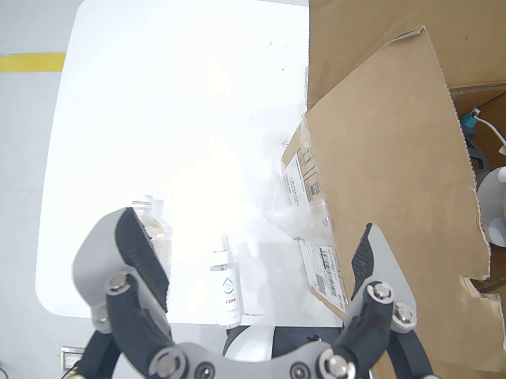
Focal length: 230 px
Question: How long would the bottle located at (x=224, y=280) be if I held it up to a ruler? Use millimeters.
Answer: I'd guess 139 mm.

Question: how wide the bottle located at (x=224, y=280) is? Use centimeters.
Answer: Approximately 4.1 cm.

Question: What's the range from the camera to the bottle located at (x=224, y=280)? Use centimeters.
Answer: Its depth is about 33.6 cm.

